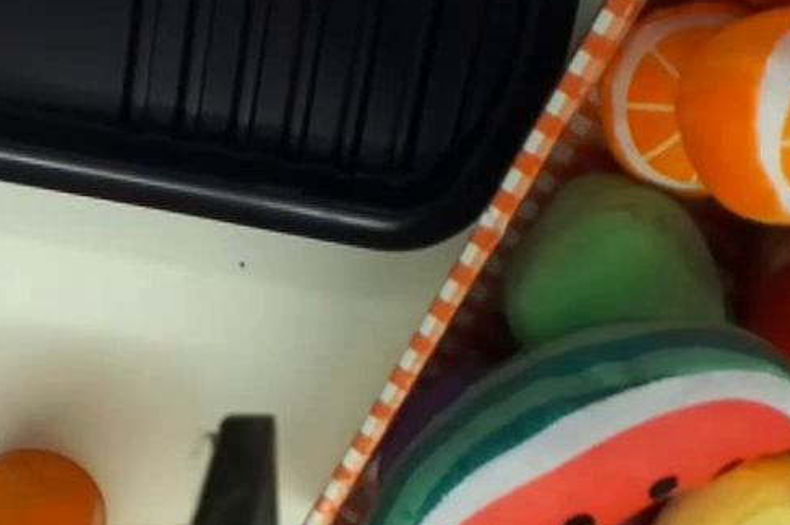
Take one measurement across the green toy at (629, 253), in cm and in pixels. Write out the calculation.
Physical size ~ 5.8 cm
Opposite edges: (504, 269), (707, 244)
Apparent size = sqrt((707 - 504)**2 + (269 - 244)**2) = 205 px
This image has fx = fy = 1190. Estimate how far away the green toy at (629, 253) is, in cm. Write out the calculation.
Depth = focal length * physical size / apparent size = 1190 * 5.8 / 205 = 33.7 cm
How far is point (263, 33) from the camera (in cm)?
38.1
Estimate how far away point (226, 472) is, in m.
0.137
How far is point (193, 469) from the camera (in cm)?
42.9
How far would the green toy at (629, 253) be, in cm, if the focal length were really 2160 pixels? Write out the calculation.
Depth = focal length * physical size / apparent size = 2160 * 5.8 / 205 = 61.1 cm
